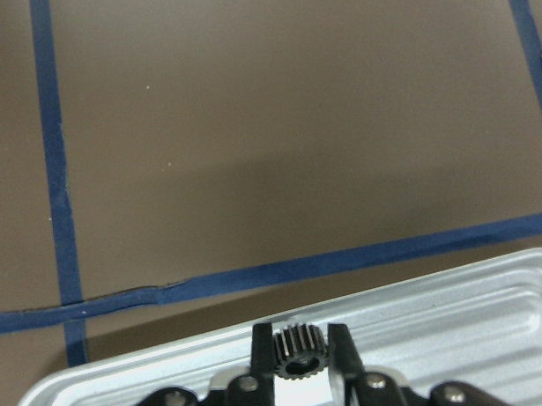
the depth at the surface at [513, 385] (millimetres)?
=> 179 millimetres
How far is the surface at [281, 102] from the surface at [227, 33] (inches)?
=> 1.8 inches
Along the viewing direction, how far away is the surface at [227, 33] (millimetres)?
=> 207 millimetres
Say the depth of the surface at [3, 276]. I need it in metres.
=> 0.189 metres
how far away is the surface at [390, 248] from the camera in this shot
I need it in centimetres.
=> 19.1 centimetres
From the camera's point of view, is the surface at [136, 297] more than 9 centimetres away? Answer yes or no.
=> yes
